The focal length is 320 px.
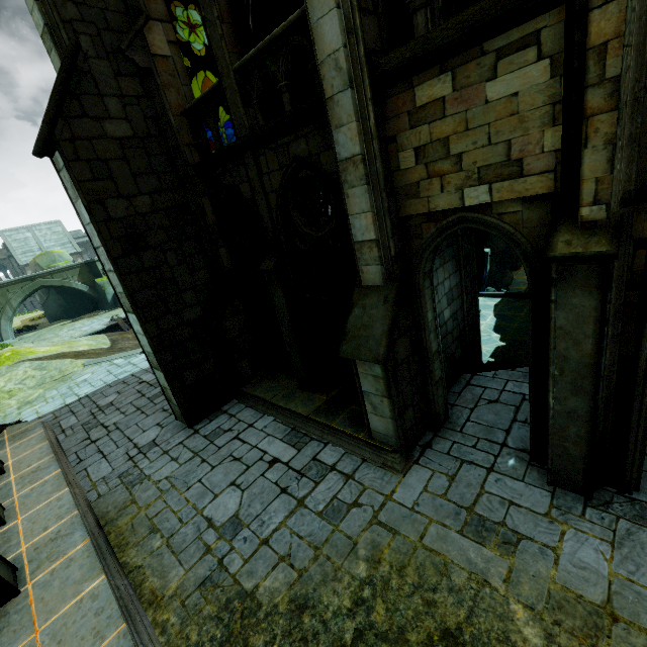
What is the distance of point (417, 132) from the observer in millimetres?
4781

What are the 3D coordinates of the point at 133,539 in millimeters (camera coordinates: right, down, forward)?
(-3676, 4186, 6273)

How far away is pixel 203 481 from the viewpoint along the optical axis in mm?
7270

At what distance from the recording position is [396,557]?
4875 millimetres

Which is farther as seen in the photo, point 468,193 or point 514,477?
point 514,477

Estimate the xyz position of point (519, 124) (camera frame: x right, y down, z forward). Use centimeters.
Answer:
(241, -244, 398)

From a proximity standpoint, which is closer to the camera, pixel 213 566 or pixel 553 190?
pixel 553 190

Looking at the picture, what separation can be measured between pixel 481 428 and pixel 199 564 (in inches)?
233

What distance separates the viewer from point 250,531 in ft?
19.2

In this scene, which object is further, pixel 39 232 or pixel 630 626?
pixel 39 232

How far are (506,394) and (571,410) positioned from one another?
3.08 m

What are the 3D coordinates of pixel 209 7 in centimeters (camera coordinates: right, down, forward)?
(-220, -611, 625)

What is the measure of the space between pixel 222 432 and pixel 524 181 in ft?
28.1

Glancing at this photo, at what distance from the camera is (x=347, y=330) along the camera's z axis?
604 centimetres

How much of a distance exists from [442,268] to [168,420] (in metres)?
9.07

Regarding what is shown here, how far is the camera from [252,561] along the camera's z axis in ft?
17.5

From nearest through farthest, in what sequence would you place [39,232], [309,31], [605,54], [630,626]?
1. [605,54]
2. [630,626]
3. [309,31]
4. [39,232]

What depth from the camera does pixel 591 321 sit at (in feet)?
13.3

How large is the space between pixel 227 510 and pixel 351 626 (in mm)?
3146

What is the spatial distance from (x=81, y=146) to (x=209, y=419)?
24.3ft

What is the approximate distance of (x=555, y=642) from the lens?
12.0 ft

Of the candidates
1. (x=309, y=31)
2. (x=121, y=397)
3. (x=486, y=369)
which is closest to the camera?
(x=309, y=31)

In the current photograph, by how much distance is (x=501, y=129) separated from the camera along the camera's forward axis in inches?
162
